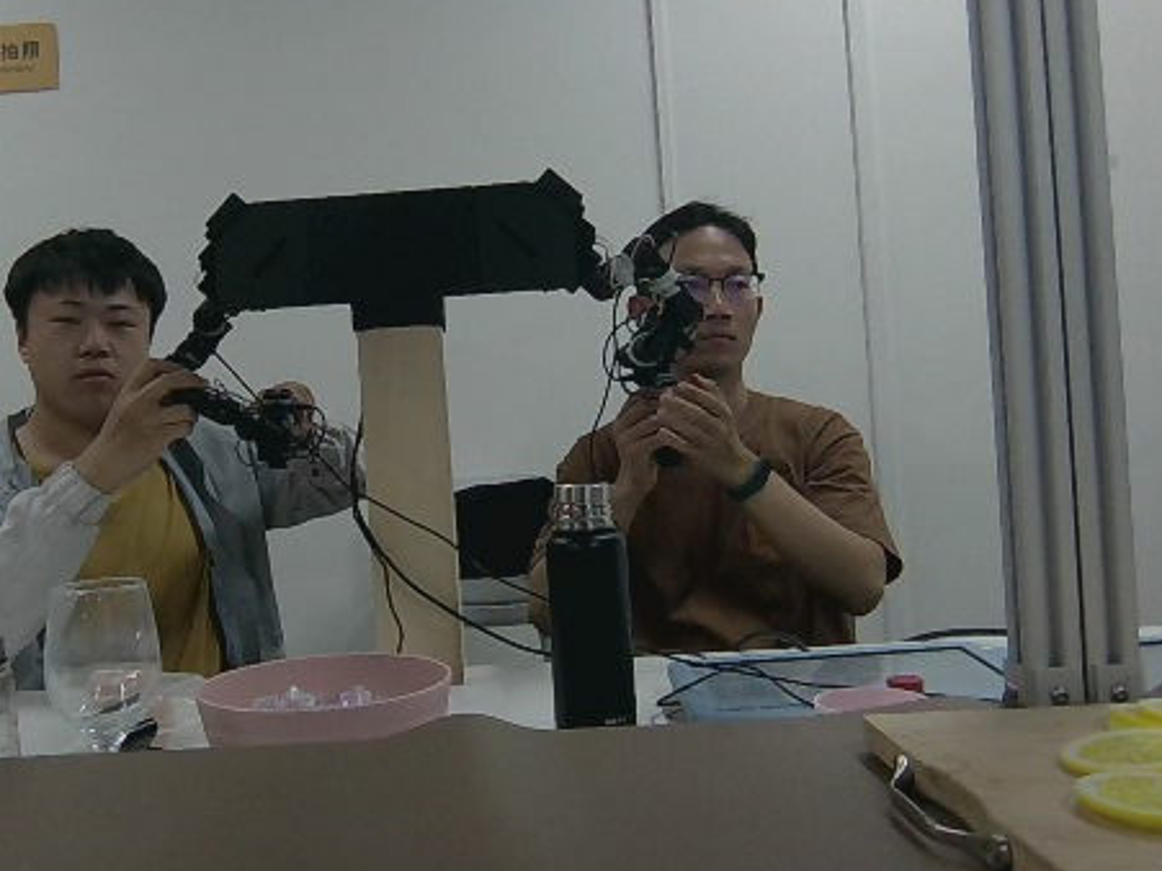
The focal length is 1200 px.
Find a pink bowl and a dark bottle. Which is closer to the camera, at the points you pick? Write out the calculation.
Pink bowl: at (395, 704), depth ~ 83.7 cm
Dark bottle: at (583, 550), depth ~ 101.0 cm
Compare the depths: 83.7 < 101.0
Answer: pink bowl
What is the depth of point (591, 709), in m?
1.010
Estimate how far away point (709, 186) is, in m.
2.593
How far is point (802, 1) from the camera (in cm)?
259.2
